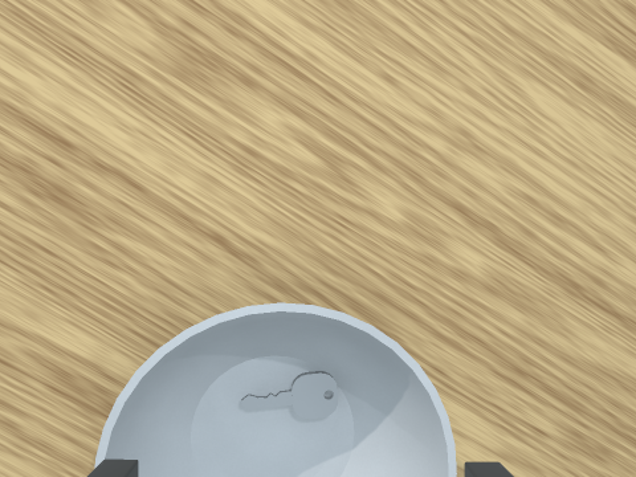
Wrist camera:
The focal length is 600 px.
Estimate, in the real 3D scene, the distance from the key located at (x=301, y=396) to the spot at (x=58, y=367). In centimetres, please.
I'd say 10 cm.
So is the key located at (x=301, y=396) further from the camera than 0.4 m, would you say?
no
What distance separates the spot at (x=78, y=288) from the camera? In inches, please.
Looks like 9 in.
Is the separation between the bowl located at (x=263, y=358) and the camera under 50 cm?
yes
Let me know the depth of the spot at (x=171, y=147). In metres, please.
Roughly 0.24 m from the viewpoint.
